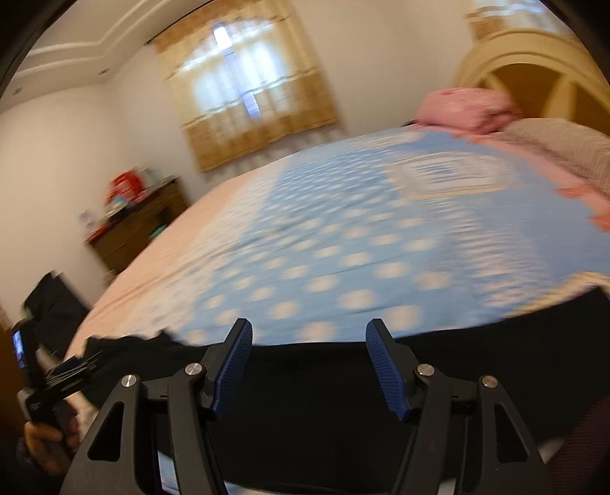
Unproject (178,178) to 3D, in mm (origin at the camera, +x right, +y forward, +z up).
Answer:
(-1482, 2277, 957)

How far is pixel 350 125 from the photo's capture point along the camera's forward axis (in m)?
1.92

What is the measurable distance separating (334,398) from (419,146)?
0.82 metres

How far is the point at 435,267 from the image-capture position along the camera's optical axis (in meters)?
0.24

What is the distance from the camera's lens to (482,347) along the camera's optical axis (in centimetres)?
14.7

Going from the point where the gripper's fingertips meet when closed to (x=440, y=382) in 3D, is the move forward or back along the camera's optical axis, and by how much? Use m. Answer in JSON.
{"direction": "back", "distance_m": 0.068}

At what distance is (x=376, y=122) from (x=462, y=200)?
1.99m

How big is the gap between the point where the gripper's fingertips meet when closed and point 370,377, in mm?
87

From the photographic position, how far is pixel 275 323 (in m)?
0.26

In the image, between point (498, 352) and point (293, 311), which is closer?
point (498, 352)

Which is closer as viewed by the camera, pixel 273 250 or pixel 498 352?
pixel 498 352

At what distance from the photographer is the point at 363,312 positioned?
0.23 meters

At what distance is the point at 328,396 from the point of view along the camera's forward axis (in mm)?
169

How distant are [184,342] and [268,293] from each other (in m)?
0.14

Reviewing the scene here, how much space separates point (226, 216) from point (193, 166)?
79.67 inches

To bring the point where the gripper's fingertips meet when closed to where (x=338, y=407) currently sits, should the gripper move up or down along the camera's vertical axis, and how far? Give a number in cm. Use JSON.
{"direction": "down", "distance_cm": 7.8}

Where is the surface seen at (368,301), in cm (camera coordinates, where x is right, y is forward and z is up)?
(6.5, 24.3, -4.2)

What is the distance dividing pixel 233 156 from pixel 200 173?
475 mm

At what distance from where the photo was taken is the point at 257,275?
1.186ft

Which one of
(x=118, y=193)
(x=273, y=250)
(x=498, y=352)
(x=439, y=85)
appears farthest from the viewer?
(x=118, y=193)

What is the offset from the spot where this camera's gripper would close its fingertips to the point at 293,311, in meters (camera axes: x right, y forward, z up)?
(-0.017, 0.140, -0.021)

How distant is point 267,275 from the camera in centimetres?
35.1

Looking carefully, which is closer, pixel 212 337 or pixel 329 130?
pixel 212 337

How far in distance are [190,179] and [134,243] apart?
3.437ft

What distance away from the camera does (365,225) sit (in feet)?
1.22

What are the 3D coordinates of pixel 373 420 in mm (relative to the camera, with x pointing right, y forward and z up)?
(49, 140, -117)

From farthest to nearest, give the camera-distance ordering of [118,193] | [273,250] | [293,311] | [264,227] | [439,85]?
1. [118,193]
2. [439,85]
3. [264,227]
4. [273,250]
5. [293,311]
